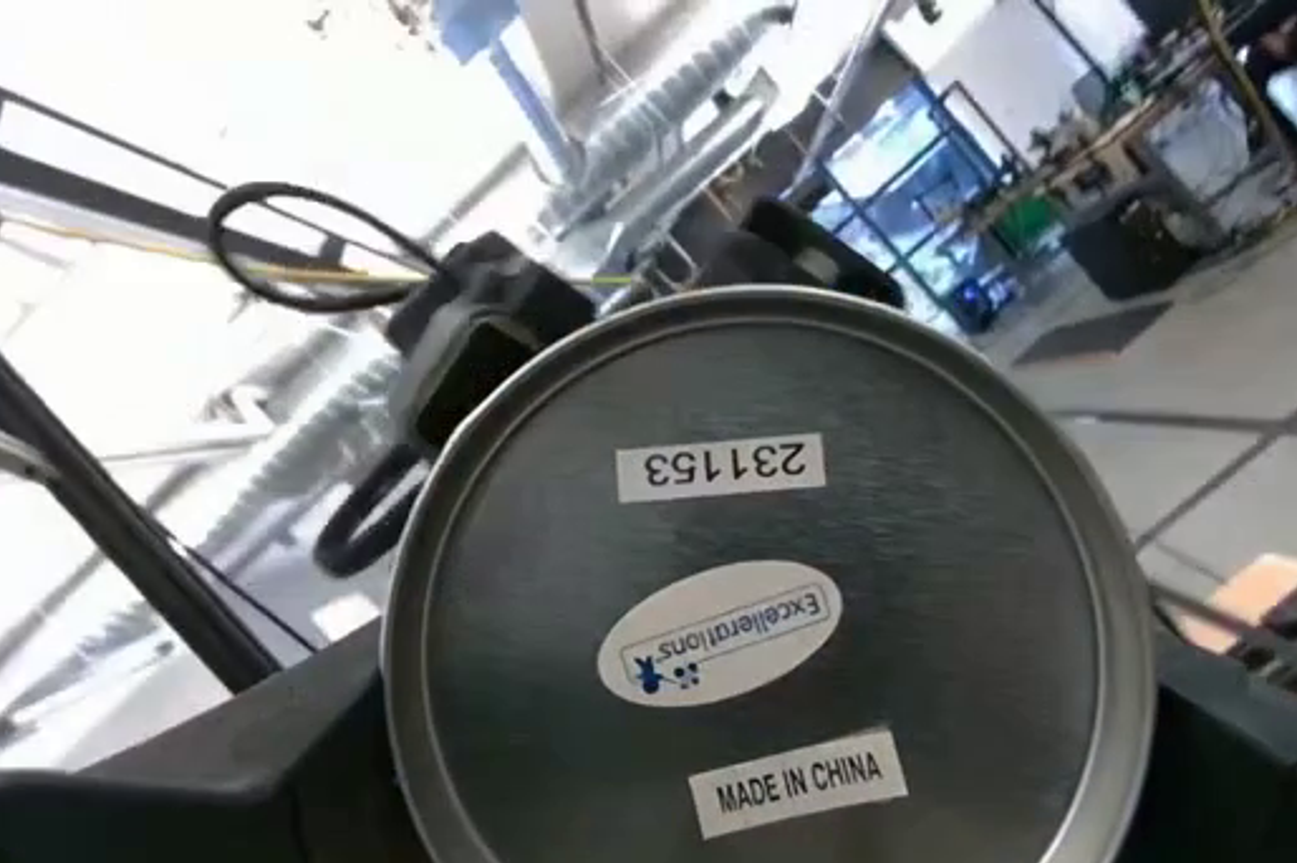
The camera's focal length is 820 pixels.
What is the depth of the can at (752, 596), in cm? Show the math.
Actual size ≈ 6.8 cm
Edge pixels: (392, 596), (1144, 596)
Apparent size = 1144 - 392 = 752 px
Distance from the camera = focal length × actual size / apparent size = 820 × 6.8 / 752 = 7.4 cm
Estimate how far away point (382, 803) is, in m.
0.073
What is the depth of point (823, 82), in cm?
552.5
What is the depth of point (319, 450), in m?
5.327
